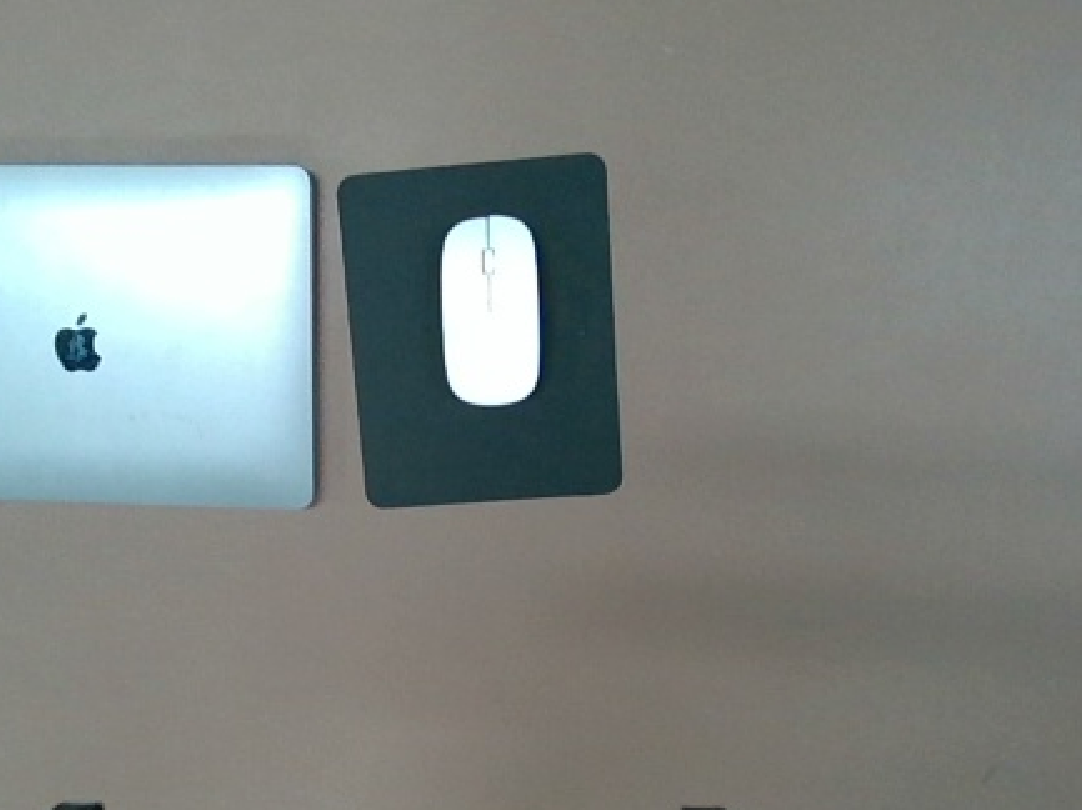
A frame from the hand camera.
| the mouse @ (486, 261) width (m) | 0.060 |
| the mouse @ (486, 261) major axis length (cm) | 11.5 |
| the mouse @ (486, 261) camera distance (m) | 0.588 |
